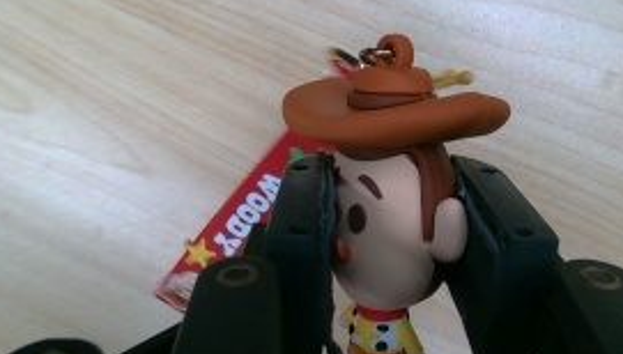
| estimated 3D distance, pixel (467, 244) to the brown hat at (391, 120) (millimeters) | 25 |
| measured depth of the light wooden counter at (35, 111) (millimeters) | 191 |
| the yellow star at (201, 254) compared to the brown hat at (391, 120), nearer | brown hat |
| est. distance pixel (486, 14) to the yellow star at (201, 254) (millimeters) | 138 |
